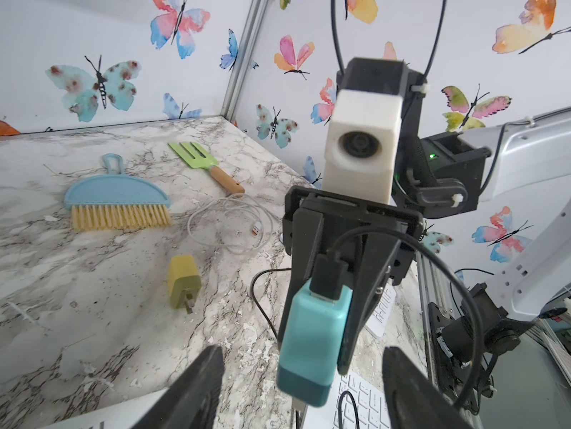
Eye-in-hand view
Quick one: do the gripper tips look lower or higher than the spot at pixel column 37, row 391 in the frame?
The gripper tips are higher in the frame.
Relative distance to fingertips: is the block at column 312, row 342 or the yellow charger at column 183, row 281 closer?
The block is the closer one.
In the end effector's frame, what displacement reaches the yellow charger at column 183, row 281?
The gripper should go 5.3 inches to the left, 3.9 inches down and 6.1 inches forward.
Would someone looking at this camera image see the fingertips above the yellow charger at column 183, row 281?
No.
